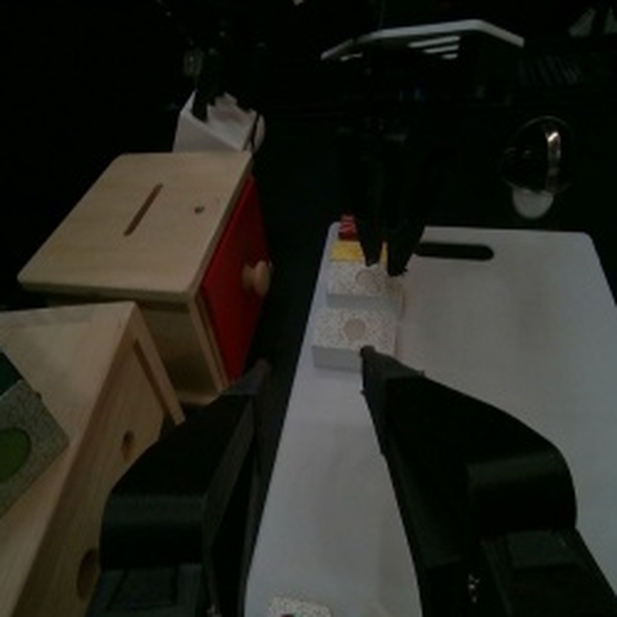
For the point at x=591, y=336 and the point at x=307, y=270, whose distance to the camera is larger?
The point at x=307, y=270

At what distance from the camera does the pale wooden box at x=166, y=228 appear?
About 30.8 centimetres

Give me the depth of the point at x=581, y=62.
About 61.5 centimetres

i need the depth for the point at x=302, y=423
About 31.7 centimetres

